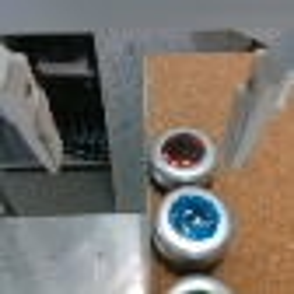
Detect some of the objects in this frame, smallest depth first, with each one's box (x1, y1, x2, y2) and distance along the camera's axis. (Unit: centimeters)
1. silver tin with blue glitter: [150, 186, 231, 270]; 30.0 cm
2. silver tin with blue glitter: [150, 126, 217, 189]; 35.2 cm

